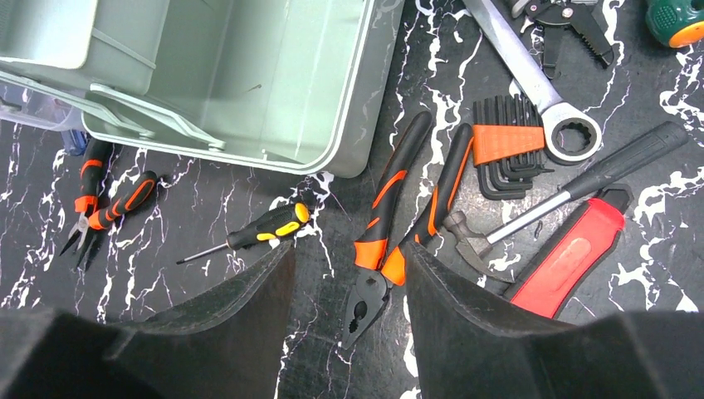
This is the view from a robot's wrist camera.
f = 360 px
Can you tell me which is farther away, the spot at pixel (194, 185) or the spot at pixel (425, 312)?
the spot at pixel (194, 185)
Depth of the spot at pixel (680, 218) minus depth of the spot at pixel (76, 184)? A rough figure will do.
-19cm
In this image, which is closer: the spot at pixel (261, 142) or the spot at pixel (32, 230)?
the spot at pixel (261, 142)
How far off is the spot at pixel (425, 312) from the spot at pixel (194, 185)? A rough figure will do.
33cm
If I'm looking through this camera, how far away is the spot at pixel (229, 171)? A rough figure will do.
36cm
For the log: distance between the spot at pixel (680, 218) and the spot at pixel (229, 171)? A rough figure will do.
37cm
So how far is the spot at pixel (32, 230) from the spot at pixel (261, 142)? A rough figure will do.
34cm
